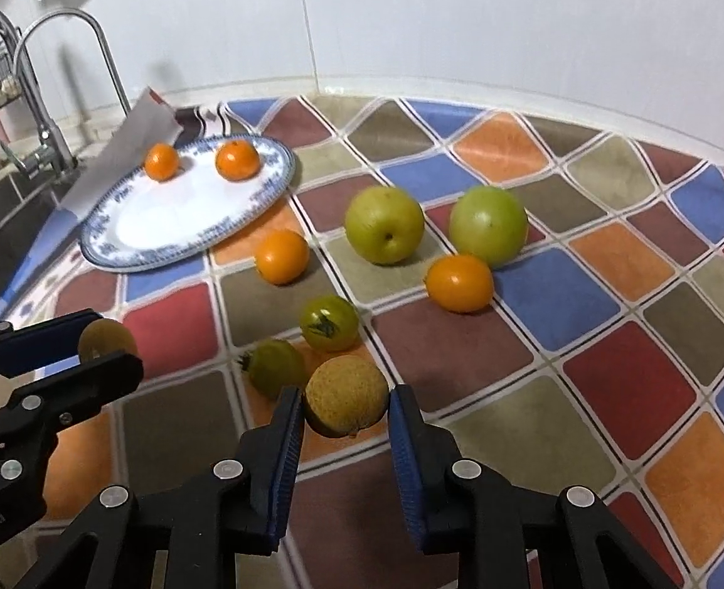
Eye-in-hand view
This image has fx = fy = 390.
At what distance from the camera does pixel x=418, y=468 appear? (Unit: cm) The depth is 7.9 centimeters.
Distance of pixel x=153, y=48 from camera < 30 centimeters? No.
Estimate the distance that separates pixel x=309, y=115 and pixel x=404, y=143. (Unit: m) Just about 0.110 meters.
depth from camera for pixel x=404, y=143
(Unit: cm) I'd estimate 35.2 centimeters.
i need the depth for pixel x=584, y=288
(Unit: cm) That's 21.8 centimeters.
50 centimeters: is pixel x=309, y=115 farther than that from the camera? No.
